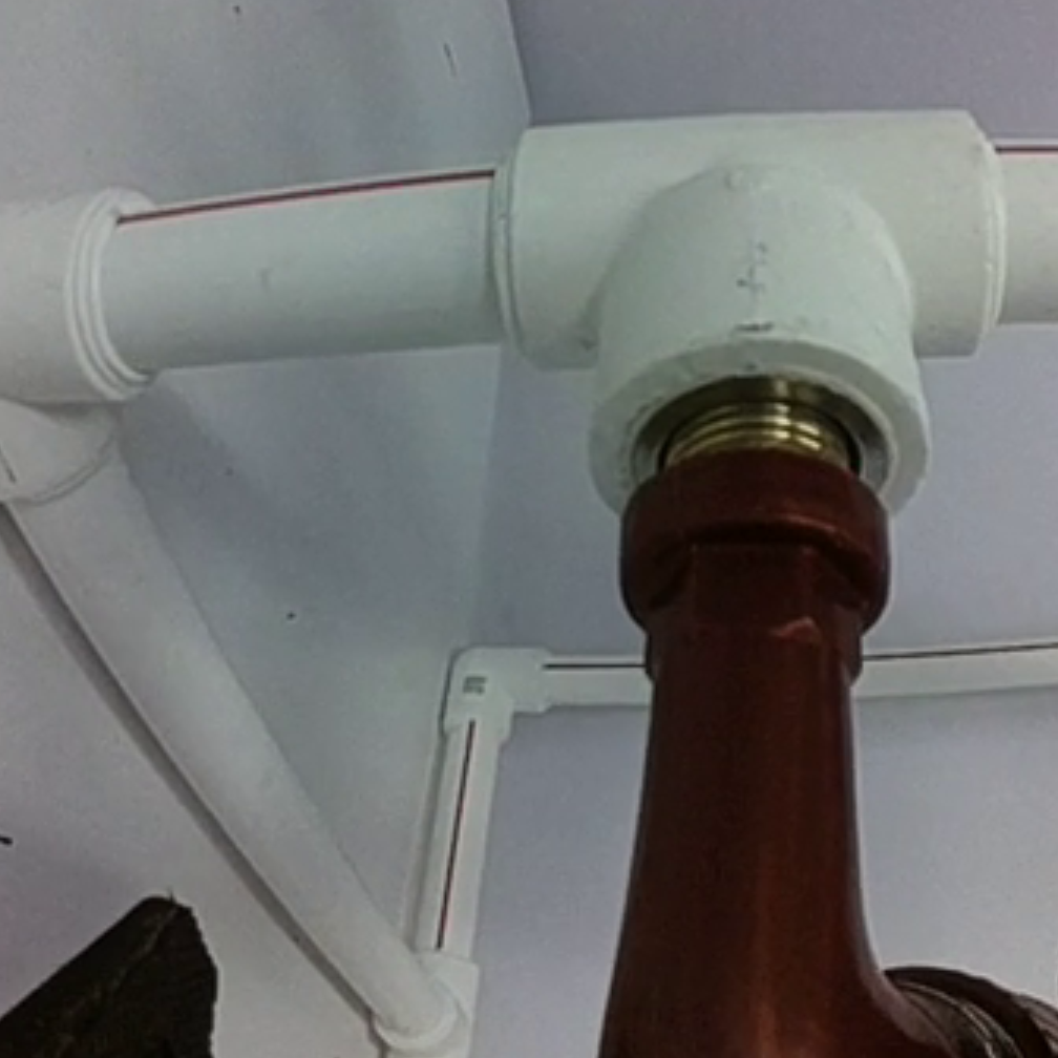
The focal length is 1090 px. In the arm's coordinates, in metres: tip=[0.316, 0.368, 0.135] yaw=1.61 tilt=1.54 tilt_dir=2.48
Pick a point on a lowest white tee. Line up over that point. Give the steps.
Lowest white tee: at (757, 297)
Where the gripper would land: (662, 954)
Error right in the image ≈ -0.010 m, after correcting for the viewing angle (in raw pixels, the point is right of the landing spot)
Error up in the image ≈ 0.063 m
Image right, in the arm's axes = (cos(yaw), sin(yaw)) = (cos(1.61), sin(1.61)) = (-0.039, 0.999)
Image up, in the arm's axes = (-sin(yaw), cos(yaw)) = (-0.999, -0.039)
Move = error right × image right + error up × image up = -0.010 × (-0.039, 0.999) + 0.063 × (-0.999, -0.039) = (-0.063, -0.012) m
New position = tip + move = (0.316, 0.368) + (-0.063, -0.012) = (0.253, 0.356) m
Distance to move = √((-0.063)² + (-0.012)²) = 0.064 m
Lined up before moving (within 0.02 m)? 0.064 ≥ 0.02, so no
